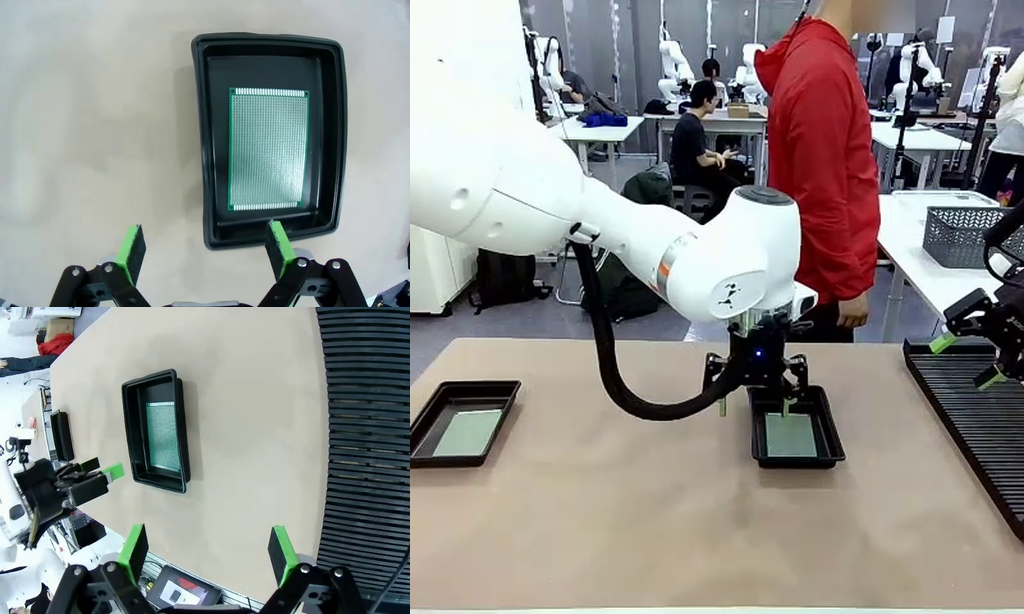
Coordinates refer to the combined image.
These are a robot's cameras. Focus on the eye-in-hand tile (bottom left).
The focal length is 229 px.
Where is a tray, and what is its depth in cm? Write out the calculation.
Pixel: (131, 429)
Endpoints: (150, 374), (161, 489)
Size in the image = √((161 − 150)² + (489 − 374)²) = 116 px
Physical size ≈ 19.2 cm
Depth = focal length × physical size ÷ size in the image = 229 × 19.2 ÷ 116 = 37.9 cm
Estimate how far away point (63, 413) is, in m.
0.644
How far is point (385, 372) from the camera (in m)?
0.157
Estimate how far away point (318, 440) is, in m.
0.240
